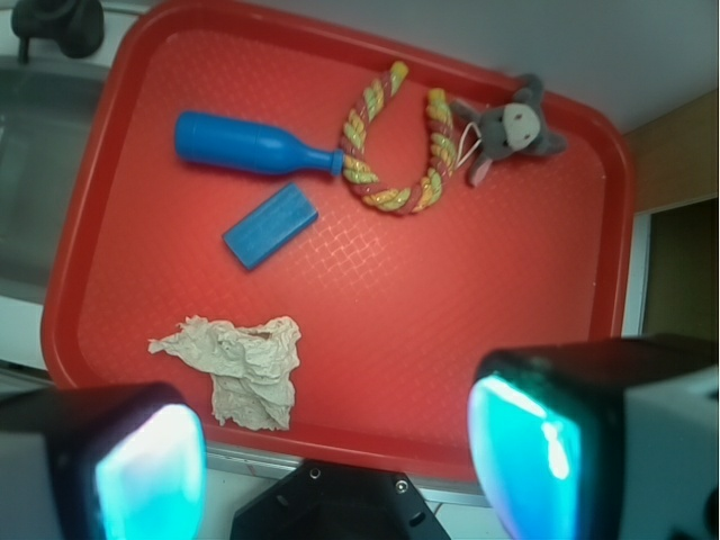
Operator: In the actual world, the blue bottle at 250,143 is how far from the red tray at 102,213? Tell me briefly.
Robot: approx 10.4 cm
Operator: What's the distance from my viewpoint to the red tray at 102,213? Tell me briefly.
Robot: Depth: 22.7 cm.
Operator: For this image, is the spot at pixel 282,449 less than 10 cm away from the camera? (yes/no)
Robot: no
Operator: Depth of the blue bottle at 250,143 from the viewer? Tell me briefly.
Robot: Somewhere near 22.1 cm.
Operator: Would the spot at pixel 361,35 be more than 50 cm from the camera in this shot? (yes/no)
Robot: no
